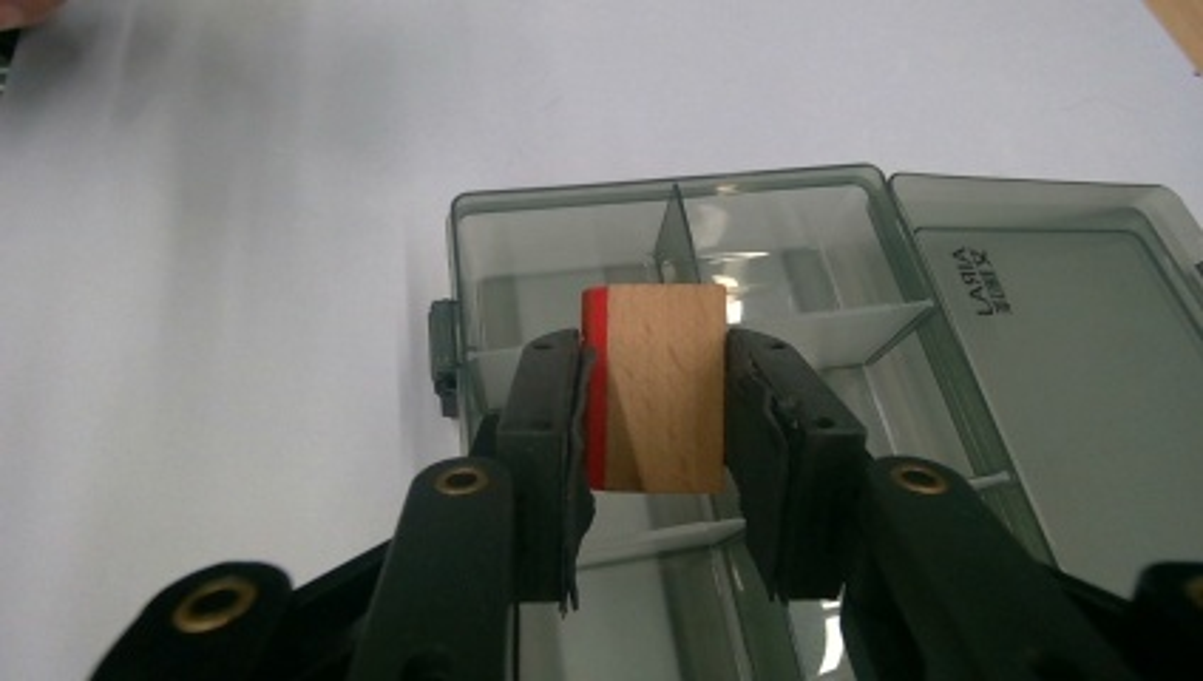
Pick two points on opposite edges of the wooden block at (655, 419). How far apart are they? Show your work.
Real size ~ 3.0 cm
Opposite edges: (655, 285), (655, 492)
Size in pixels = 492 - 285 = 207 px
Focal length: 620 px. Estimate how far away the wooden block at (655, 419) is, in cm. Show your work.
Depth = focal length * real size / size in pixels = 620 * 3.0 / 207 = 9.0 cm
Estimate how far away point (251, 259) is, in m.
0.204
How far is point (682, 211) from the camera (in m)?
0.173
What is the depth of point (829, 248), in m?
0.220
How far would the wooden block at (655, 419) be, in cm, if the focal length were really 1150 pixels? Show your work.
Depth = focal length * real size / size in pixels = 1150 * 3.0 / 207 = 16.7 cm
